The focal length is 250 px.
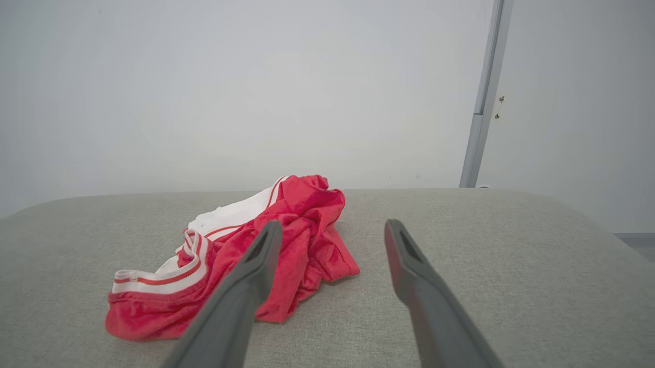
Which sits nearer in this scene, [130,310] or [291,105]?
[130,310]

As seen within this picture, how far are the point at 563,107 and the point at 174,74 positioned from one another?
863 mm

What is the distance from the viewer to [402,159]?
0.59 meters

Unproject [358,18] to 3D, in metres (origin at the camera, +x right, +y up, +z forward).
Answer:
(0.062, 0.315, 0.477)

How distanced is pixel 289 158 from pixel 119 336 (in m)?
0.46

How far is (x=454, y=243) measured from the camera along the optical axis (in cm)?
30.1

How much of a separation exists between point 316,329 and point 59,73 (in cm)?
77.2

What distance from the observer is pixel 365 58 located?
508 millimetres

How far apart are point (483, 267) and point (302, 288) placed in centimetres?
19.2

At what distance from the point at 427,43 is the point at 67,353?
0.67 metres

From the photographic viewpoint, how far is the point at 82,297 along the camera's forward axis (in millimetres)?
264

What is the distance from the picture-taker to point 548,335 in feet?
0.65

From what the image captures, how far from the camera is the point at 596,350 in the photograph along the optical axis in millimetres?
185

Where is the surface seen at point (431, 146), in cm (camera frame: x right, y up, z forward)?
(24.3, 8.3, 57.9)

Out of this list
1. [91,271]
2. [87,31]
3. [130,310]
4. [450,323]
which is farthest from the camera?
[87,31]

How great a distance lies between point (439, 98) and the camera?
0.53 meters

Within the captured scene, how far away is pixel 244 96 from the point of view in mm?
550

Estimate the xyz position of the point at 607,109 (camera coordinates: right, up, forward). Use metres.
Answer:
(0.644, 0.169, 0.544)

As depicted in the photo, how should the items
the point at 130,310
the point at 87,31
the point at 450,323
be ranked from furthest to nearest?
1. the point at 87,31
2. the point at 130,310
3. the point at 450,323

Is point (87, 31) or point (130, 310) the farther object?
point (87, 31)

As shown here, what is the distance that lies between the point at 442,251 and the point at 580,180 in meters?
0.62

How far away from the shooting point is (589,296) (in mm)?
229
